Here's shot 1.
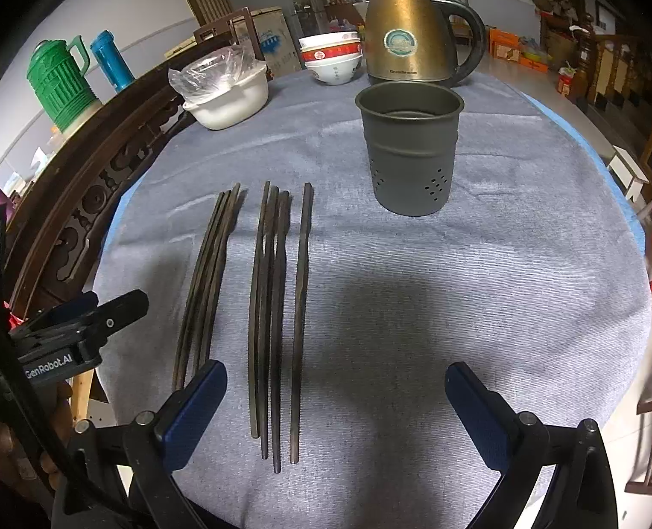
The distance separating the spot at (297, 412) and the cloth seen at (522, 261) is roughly 0.213 m.
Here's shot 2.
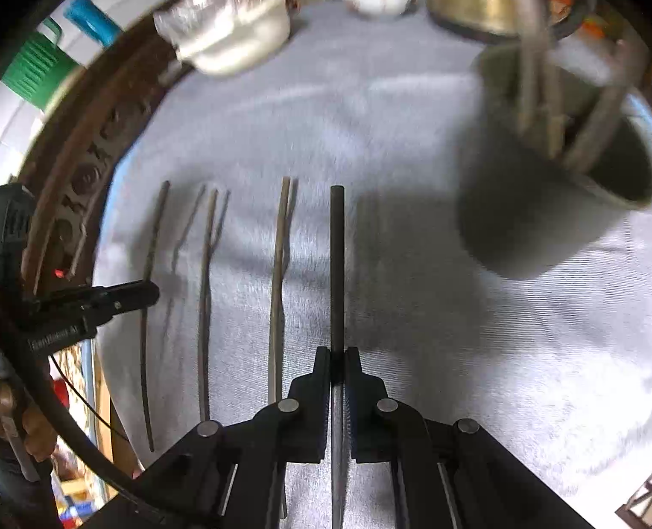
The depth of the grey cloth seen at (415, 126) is 0.172 m.
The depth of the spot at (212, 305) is 0.182 m.
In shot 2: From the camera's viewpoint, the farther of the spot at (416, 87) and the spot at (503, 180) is the spot at (416, 87).
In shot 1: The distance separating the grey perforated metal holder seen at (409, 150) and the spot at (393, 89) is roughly 0.074 m.
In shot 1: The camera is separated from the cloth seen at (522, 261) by 0.175 m.
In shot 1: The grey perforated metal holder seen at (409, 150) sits 0.164 m from the camera.
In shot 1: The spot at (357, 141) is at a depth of 0.304 m.
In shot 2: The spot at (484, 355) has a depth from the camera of 0.118 m.
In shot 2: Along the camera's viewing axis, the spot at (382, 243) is 0.155 m out.
